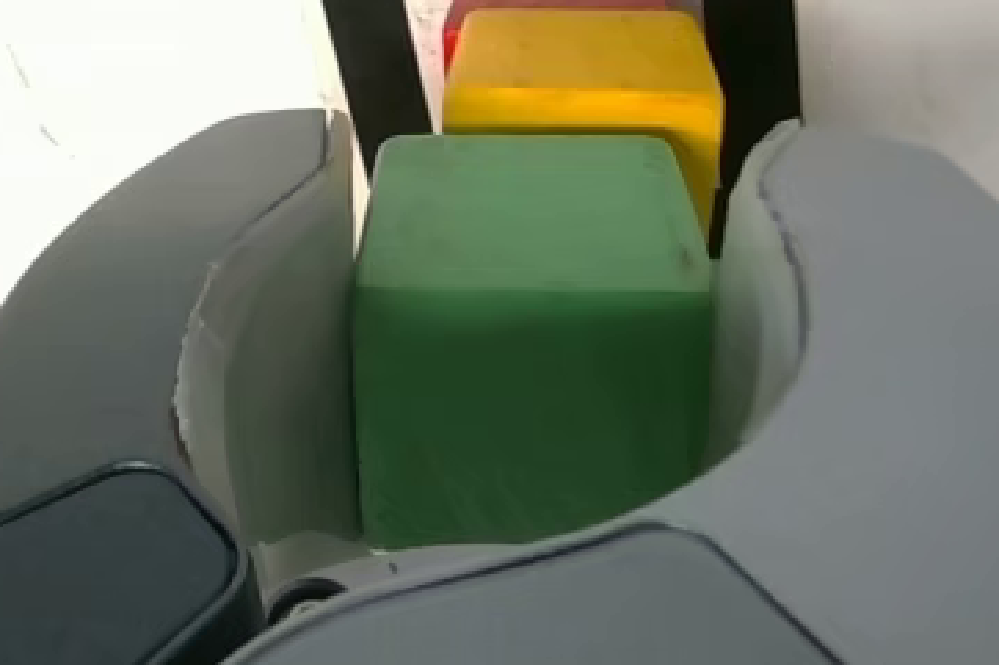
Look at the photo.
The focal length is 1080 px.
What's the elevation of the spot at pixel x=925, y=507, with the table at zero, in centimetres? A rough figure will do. 18
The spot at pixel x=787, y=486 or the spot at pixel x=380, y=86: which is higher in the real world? spot at pixel x=787, y=486
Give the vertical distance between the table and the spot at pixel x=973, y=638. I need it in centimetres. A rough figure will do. 18
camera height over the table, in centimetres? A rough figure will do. 23
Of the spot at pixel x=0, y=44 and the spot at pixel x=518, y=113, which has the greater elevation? spot at pixel x=518, y=113
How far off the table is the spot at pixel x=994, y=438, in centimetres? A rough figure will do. 17
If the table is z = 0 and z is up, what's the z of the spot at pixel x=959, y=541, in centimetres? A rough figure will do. 18
